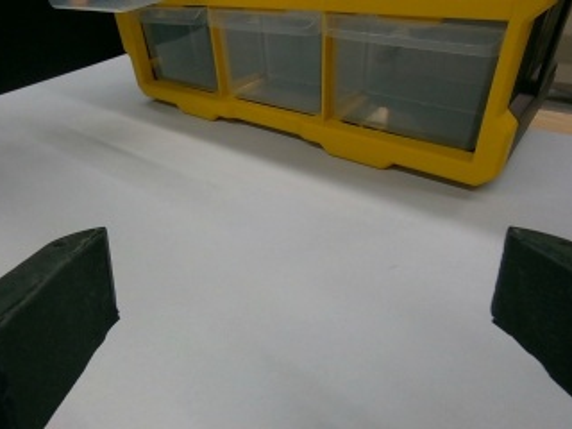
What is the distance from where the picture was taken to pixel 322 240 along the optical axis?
242mm

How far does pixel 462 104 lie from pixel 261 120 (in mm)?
173

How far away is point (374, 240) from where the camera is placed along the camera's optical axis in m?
0.239

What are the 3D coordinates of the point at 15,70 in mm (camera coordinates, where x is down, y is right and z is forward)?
(-324, -609, 839)

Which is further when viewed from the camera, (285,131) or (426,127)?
(285,131)

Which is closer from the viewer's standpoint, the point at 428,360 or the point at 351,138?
the point at 428,360

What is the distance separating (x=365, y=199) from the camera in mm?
273

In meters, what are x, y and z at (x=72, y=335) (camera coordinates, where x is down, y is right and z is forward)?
(0.024, -0.042, 0.075)

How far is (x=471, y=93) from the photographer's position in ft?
0.821

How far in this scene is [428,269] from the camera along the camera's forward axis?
0.217 m

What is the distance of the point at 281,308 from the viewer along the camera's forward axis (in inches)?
7.93

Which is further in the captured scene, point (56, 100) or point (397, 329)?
point (56, 100)

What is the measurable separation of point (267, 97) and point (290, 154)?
67 millimetres

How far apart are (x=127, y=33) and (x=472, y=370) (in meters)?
0.448

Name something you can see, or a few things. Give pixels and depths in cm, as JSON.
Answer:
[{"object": "organizer", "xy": [336, 81], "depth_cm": 30.4}]

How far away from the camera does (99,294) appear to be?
0.086 m

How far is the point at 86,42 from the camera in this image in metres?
0.936

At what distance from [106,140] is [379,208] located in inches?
11.09
